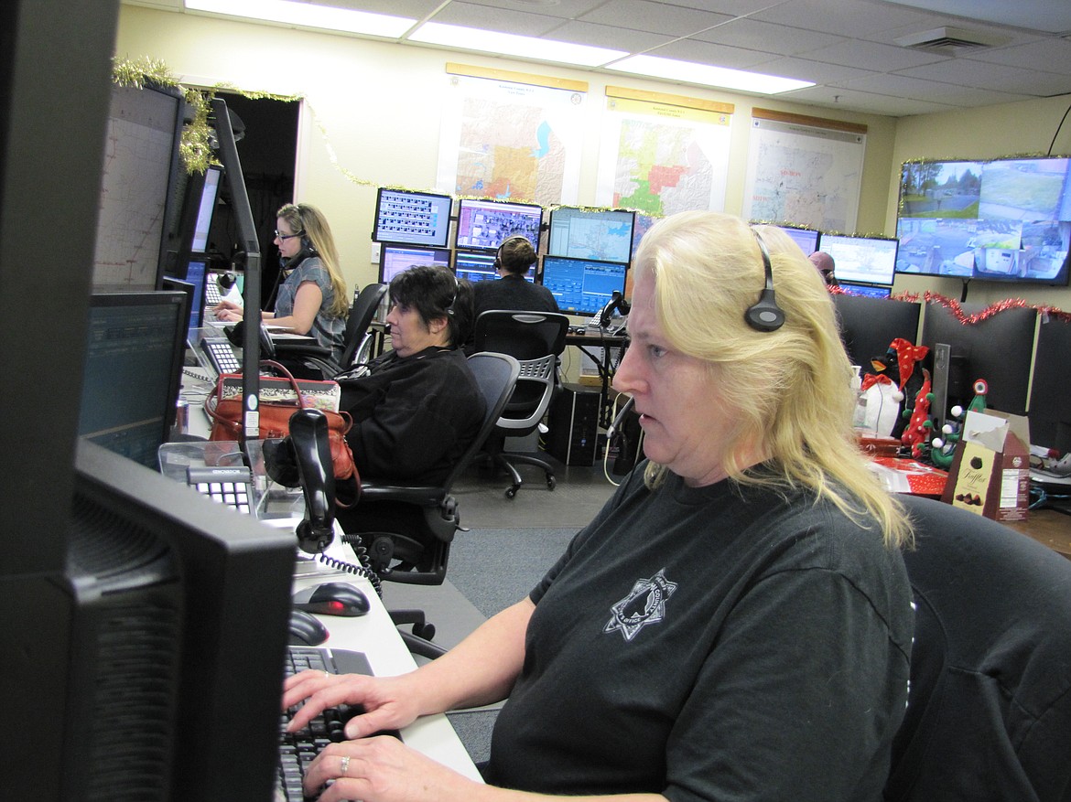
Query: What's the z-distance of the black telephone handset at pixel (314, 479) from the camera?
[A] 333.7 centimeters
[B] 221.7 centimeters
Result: B
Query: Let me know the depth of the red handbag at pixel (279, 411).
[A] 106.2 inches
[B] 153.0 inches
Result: A
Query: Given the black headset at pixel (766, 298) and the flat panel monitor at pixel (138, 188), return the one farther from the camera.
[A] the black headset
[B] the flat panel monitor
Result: B
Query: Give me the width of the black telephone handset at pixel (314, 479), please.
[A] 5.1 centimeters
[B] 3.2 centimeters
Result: A
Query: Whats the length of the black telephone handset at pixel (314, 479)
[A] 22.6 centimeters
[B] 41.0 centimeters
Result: A
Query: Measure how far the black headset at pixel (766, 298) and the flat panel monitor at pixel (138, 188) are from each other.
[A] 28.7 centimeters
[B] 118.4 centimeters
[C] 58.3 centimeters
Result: B
